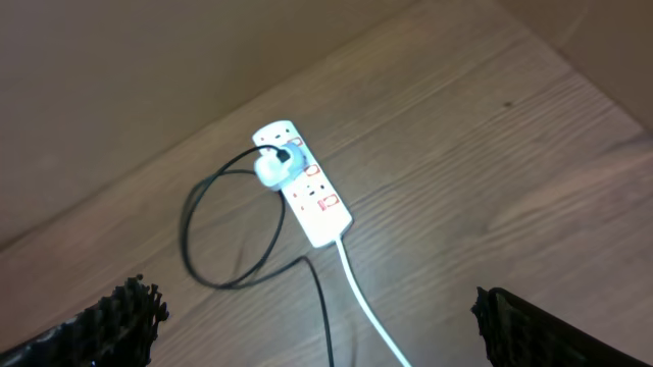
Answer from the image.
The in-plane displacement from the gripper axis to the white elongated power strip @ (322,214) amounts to 0.3 centimeters to the left and 16.1 centimeters down.
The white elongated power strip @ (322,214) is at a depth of 45.9 centimeters.
